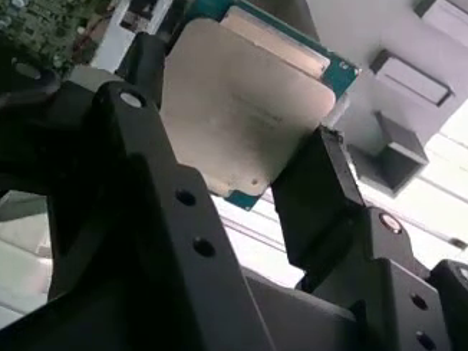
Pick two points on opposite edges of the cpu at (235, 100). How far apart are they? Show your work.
True size: about 4.1 cm
Opposite edges: (165, 62), (304, 137)
Apparent size = sqrt((304 - 165)^2 + (137 - 62)^2) = 158 px
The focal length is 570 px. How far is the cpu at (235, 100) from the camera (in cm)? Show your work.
Depth = focal length * true size / apparent size = 570 * 4.1 / 158 = 14.8 cm
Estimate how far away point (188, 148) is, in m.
0.149
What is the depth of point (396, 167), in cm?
40.9
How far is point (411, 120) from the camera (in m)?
0.414
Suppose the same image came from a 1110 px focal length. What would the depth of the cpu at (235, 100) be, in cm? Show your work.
Depth = focal length * true size / apparent size = 1110 * 4.1 / 158 = 28.8 cm
